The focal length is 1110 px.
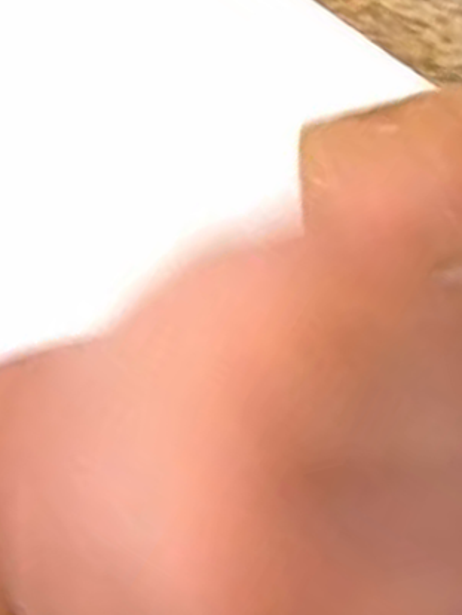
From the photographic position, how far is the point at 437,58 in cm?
58.1

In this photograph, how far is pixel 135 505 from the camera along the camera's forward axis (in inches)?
6.88

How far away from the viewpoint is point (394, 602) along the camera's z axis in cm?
15.4

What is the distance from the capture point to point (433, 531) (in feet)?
0.51

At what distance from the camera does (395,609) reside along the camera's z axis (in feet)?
0.51
